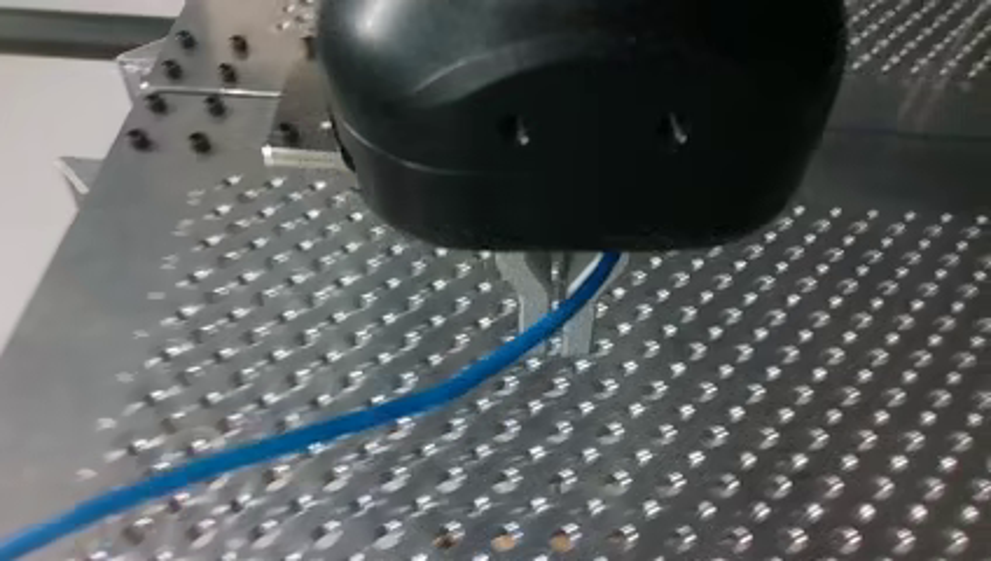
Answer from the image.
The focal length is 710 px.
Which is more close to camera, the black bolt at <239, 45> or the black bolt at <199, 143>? The black bolt at <199, 143>.
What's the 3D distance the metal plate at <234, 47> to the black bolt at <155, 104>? 7 cm.
